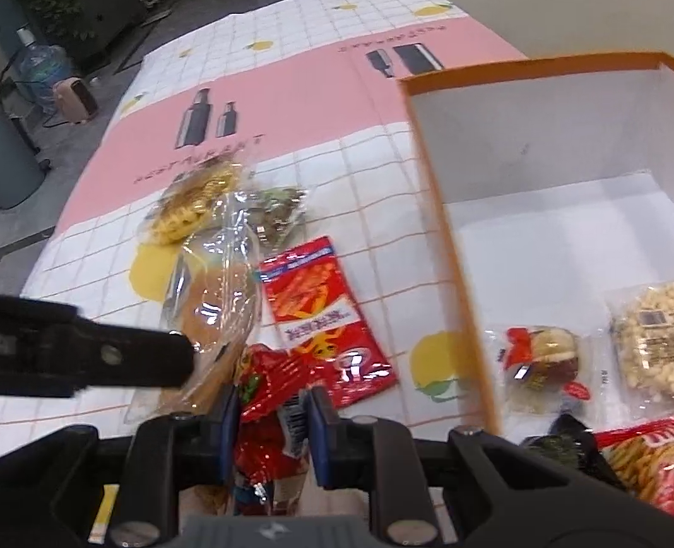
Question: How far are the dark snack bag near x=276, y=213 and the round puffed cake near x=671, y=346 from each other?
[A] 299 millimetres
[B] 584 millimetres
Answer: [A] 299 millimetres

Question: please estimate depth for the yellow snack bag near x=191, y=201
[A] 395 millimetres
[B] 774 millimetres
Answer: [A] 395 millimetres

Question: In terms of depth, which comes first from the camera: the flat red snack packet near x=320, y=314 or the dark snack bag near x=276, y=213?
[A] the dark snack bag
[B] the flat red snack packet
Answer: [B] the flat red snack packet

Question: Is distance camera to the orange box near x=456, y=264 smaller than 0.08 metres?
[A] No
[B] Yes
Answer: [A] No

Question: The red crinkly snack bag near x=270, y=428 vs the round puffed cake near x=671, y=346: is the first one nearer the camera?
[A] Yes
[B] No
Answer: [A] Yes

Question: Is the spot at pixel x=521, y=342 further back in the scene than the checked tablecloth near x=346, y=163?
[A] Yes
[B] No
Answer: [B] No

